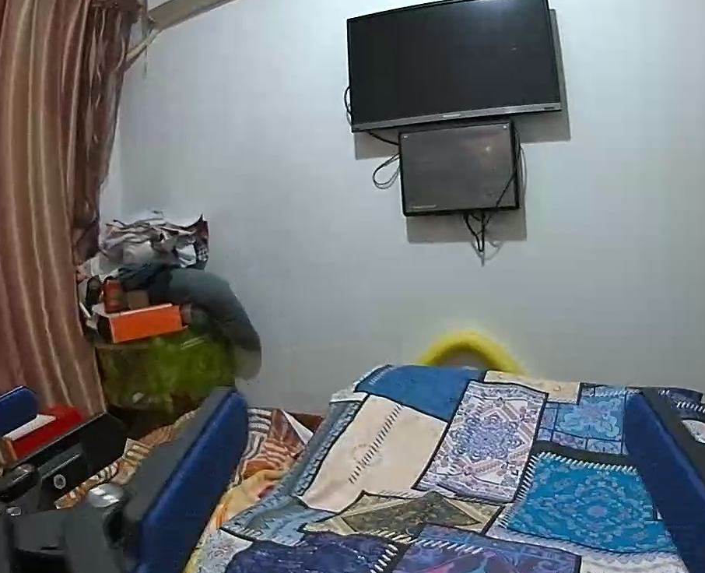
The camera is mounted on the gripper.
Q: Camera-wise, the spot at pixel (629, 111) or the spot at pixel (384, 145), which is closer?
A: The spot at pixel (629, 111)
Q: In terms of depth, which comes first from the camera: the spot at pixel (290, 322) or the spot at pixel (464, 455)?
A: The spot at pixel (464, 455)
Q: please estimate depth for the spot at pixel (334, 298)
Give it in m.
A: 1.87 m
Q: Between the spot at pixel (367, 409) and the spot at pixel (182, 1), what's closest to the camera?
A: The spot at pixel (367, 409)
Q: Please estimate how far the spot at pixel (367, 409) lies from the spot at pixel (384, 145). Give it in m.
A: 1.08 m
